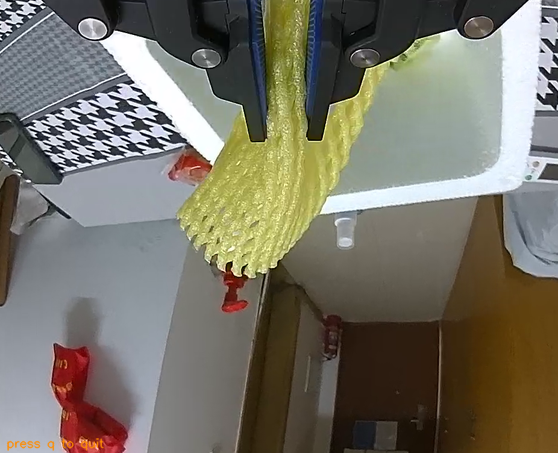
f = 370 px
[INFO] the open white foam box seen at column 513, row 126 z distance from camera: 15.0 cm
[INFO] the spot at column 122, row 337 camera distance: 142.3 cm
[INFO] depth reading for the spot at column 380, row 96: 24.7 cm
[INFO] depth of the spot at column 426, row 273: 252.6 cm
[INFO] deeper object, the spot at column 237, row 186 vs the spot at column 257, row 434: the spot at column 257, row 434
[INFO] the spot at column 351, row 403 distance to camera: 339.8 cm
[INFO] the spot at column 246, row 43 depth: 7.3 cm
